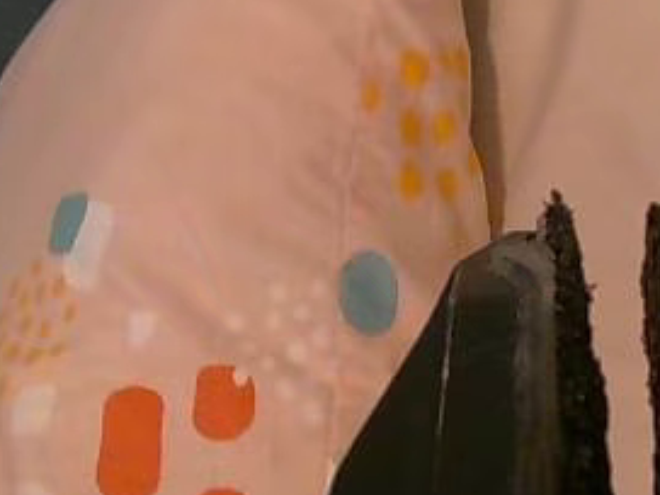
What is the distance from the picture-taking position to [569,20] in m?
0.458

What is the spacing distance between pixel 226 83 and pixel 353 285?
10.5cm

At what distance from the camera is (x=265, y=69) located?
1.340 ft

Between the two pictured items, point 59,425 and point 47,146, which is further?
point 47,146

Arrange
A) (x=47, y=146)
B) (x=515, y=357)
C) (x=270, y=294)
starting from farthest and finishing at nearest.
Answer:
(x=47, y=146) > (x=270, y=294) > (x=515, y=357)

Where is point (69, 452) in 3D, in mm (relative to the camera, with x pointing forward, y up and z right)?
(366, -70, -88)

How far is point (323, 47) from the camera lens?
0.410 meters

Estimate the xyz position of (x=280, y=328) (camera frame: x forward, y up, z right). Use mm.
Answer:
(359, -28, -16)

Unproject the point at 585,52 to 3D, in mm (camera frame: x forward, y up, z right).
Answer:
(443, 92, 121)

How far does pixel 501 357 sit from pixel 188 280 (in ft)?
0.999

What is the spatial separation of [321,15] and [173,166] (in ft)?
0.293

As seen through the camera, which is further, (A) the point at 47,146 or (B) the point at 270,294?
(A) the point at 47,146

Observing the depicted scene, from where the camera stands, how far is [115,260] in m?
0.388

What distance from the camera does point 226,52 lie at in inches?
16.48

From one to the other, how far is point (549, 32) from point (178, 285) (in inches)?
8.68

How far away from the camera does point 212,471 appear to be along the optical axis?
1.131ft

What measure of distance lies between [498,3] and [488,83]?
0.051 meters

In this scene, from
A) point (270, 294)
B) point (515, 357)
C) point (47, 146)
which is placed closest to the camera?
point (515, 357)

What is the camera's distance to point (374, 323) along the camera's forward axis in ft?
1.197

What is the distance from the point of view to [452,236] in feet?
1.309

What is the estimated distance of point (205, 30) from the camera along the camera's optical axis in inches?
16.95

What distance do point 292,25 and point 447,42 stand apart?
0.230ft
